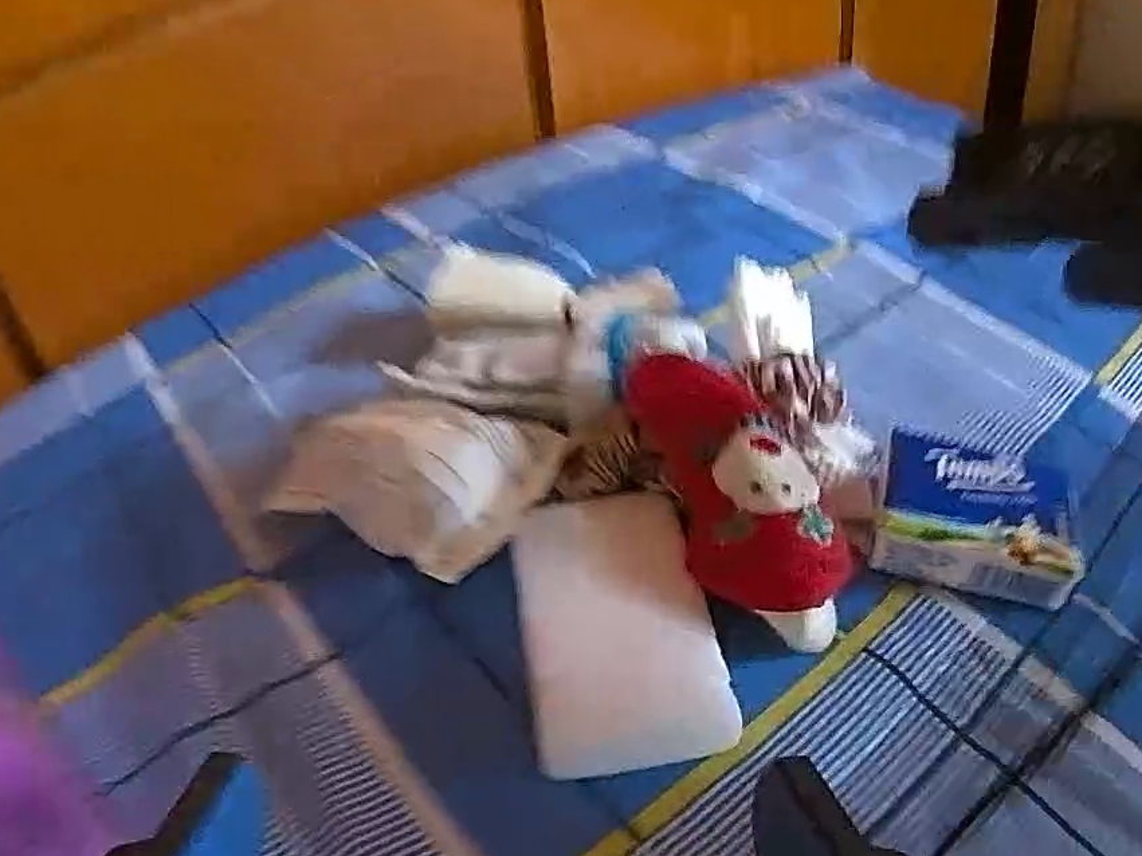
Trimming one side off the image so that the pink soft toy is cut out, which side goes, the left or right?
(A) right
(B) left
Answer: A
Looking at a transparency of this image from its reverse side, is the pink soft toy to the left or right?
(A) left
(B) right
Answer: A
